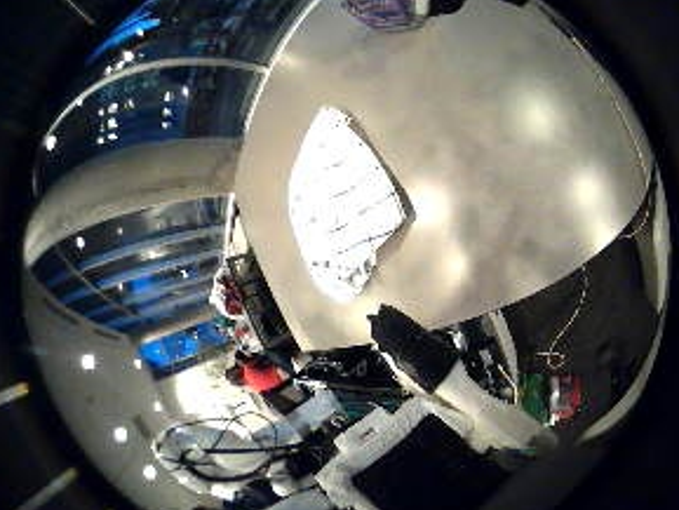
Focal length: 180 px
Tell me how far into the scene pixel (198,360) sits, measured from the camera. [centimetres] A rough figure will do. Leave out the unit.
430
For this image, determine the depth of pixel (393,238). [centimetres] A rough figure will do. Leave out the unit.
30
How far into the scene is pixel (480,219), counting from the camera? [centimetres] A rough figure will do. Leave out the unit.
19
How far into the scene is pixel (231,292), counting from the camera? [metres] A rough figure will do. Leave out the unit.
1.56
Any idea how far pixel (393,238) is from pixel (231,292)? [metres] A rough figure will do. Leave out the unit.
1.75
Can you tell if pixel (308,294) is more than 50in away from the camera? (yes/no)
No
